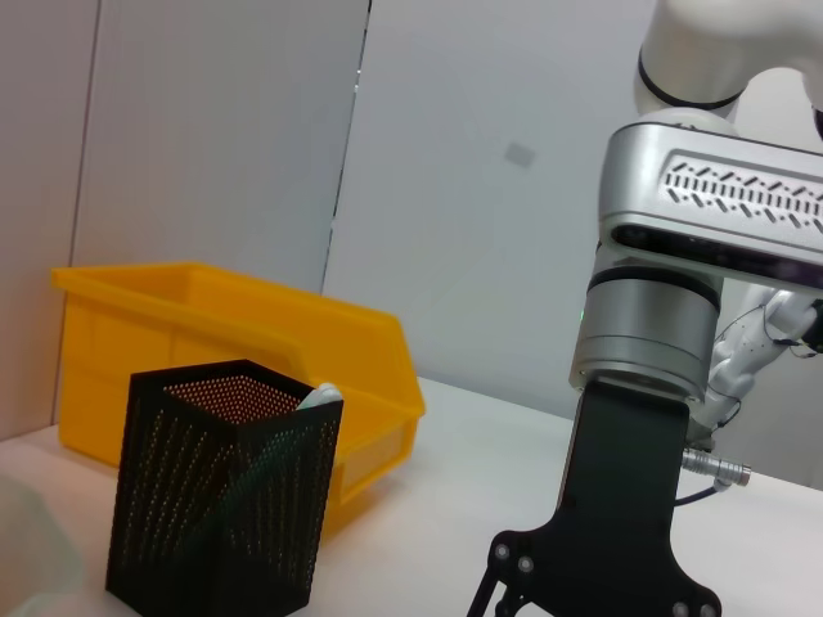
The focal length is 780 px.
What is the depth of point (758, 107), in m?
2.393
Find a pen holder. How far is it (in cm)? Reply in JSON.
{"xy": [226, 468], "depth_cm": 32.7}
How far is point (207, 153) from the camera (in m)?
0.665
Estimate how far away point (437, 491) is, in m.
0.572
